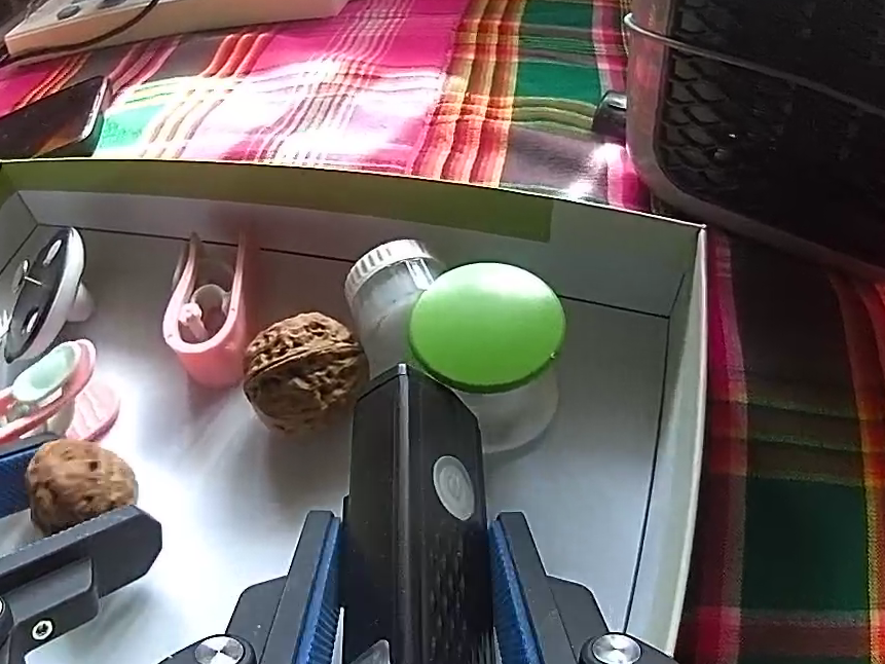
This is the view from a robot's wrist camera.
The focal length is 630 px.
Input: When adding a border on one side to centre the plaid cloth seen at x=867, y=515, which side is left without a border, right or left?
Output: left
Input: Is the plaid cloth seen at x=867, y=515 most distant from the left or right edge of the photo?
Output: left
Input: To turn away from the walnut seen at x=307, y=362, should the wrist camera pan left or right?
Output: right
